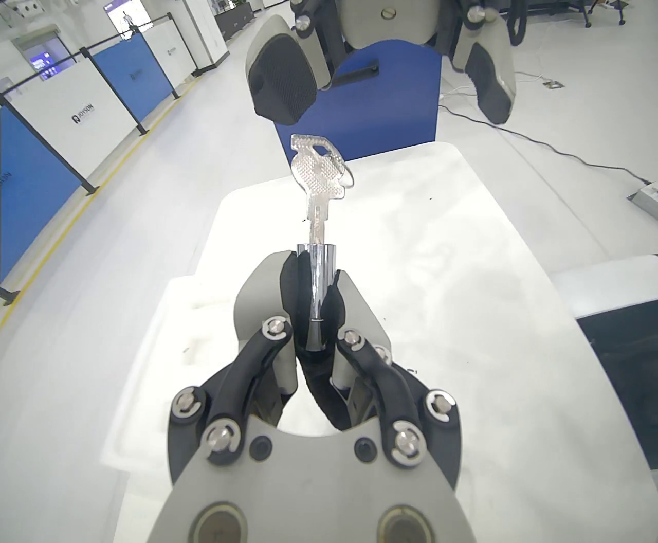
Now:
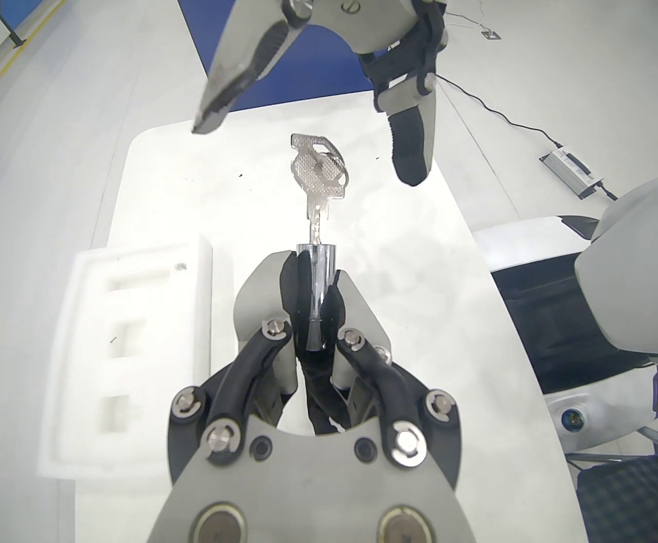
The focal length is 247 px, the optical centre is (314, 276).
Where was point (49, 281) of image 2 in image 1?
[143, 314]
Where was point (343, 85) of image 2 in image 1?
[398, 142]
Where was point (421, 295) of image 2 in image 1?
[484, 329]
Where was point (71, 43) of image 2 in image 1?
[182, 132]
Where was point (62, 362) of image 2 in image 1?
[144, 366]
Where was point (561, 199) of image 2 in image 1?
[655, 237]
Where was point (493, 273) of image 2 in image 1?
[580, 319]
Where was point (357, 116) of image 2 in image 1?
[411, 166]
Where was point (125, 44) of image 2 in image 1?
[223, 132]
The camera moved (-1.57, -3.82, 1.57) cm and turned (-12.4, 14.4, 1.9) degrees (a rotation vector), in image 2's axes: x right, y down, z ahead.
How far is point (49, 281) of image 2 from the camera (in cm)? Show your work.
Match in image 1: (143, 314)
Lens distortion: too large to triangulate
Depth by eye ≈ 106.5 cm
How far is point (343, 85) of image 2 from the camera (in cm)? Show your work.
Match in image 1: (398, 142)
Lens distortion: too large to triangulate
Depth by eye ≈ 55.8 cm
